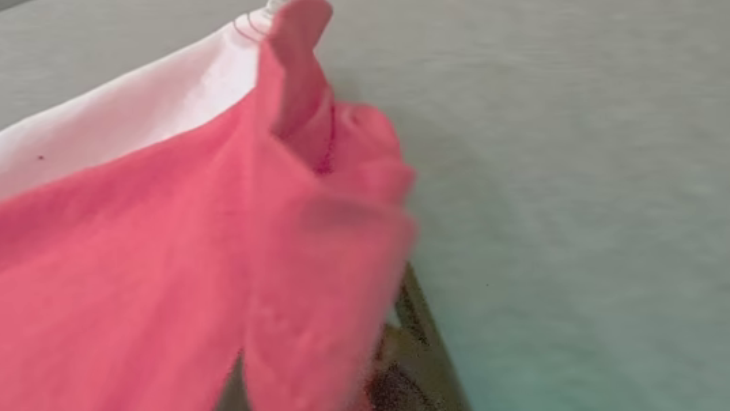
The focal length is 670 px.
Question: Tell me how far into the scene pixel <337, 42> sits, measured from the camera.
Answer: about 210 millimetres

Question: Pixel <367, 2> or pixel <103, 116>: which one is farther away from the camera?
Answer: pixel <367, 2>

Question: What's the camera depth reading for pixel <129, 150>?
Answer: about 167 millimetres

Question: does pixel <472, 206> exceed 300 millimetres in distance from the camera
Yes or no?
Answer: no

